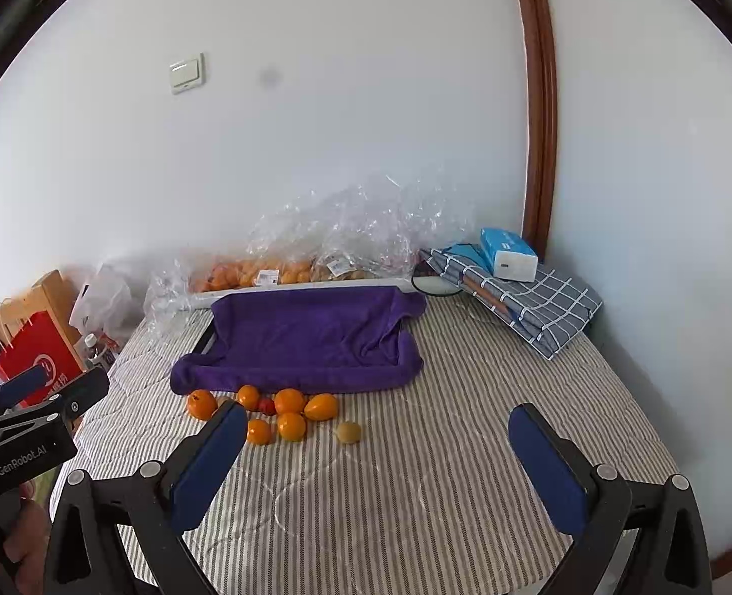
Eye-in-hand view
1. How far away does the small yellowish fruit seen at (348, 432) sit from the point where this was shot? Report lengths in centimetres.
Around 32.4 cm
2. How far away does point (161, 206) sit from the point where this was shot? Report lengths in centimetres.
Around 63.3 cm
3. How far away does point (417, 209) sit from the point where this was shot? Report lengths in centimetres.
Around 50.6 cm
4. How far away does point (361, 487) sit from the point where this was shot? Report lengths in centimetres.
Around 27.9 cm
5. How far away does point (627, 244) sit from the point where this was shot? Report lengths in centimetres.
Around 40.5 cm
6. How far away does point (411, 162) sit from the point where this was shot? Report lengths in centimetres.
Around 63.9 cm
